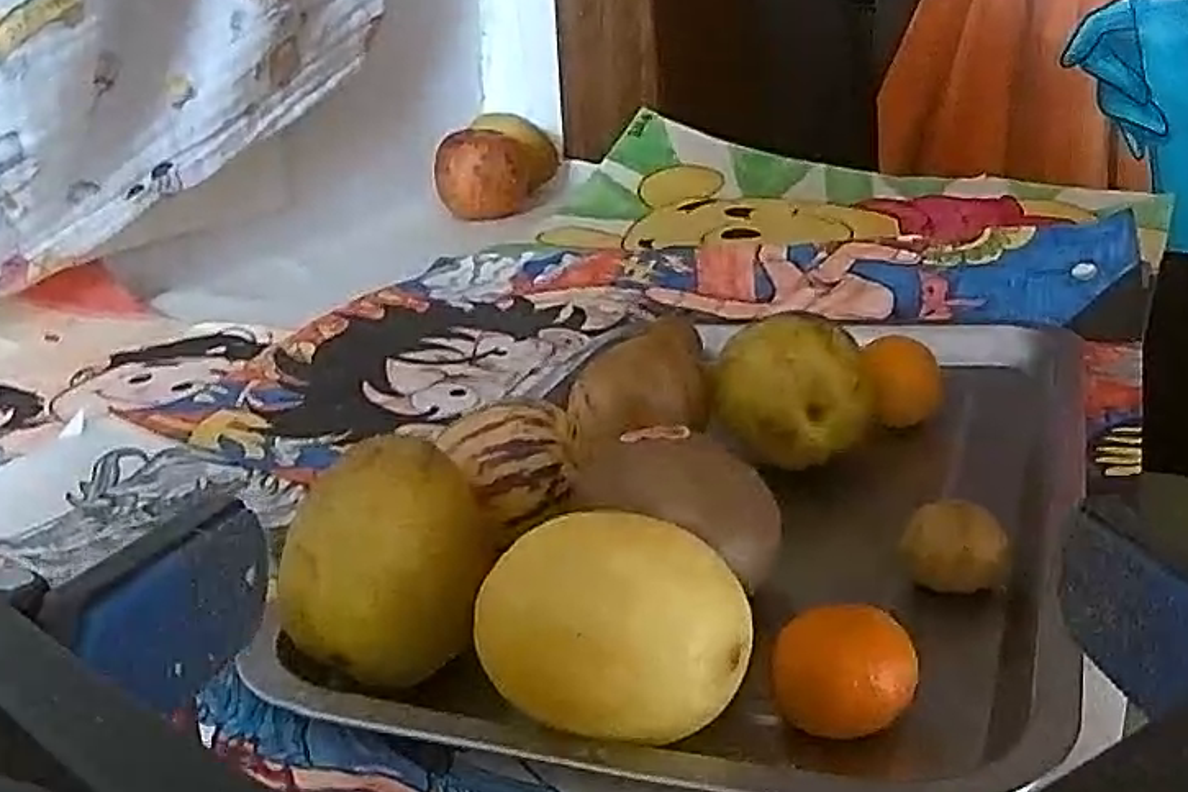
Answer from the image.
### If the robot turns its camera a little to the left, does the metal tray near (997, 389) move toward the middle of the view?
no

### To carry the green-yellow fruit near (615, 627) over to the orange near (843, 671), should the arm head toward the left side of the frame?
no

### If the camera image is displayed rotated a half-turn, which side, right or left, would the green-yellow fruit near (615, 627) be on relative to the orange near (843, 671)?
right

### Is it true that the part of the metal tray near (997, 389) is anywhere but the left half of the image?
yes

